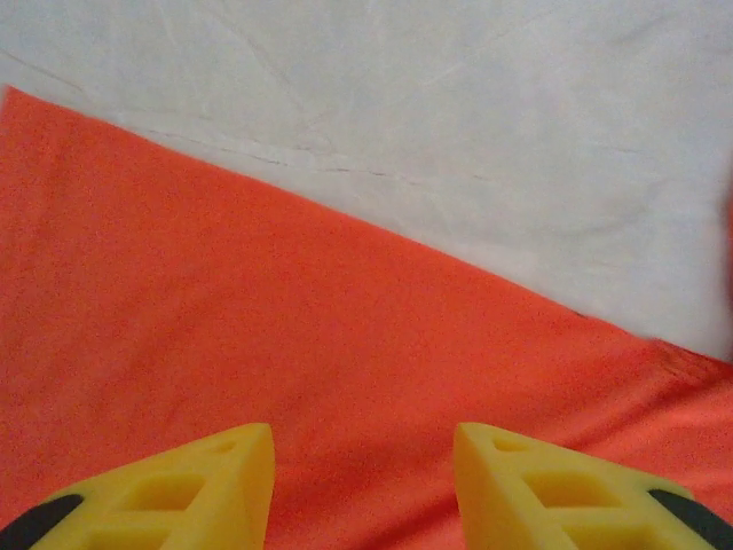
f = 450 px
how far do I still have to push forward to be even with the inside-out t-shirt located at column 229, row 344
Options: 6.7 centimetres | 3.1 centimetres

6.7 centimetres

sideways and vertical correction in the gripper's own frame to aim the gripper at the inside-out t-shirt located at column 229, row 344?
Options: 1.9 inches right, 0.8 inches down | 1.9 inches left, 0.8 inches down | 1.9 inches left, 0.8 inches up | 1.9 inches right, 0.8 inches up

1.9 inches left, 0.8 inches down

